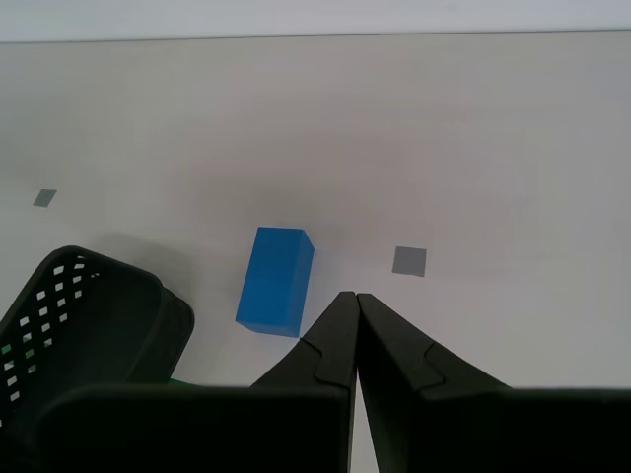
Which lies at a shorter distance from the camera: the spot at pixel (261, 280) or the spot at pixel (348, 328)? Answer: The spot at pixel (348, 328).
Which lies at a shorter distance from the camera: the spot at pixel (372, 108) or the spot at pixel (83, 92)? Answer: The spot at pixel (372, 108).
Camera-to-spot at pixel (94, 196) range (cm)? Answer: Approx. 42.6cm.
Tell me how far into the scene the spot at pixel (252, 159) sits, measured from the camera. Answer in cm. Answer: Approx. 39.9cm.
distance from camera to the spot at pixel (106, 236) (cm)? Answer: Approx. 39.9cm.
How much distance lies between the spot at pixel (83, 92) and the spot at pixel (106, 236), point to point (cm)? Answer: Approx. 24.5cm.
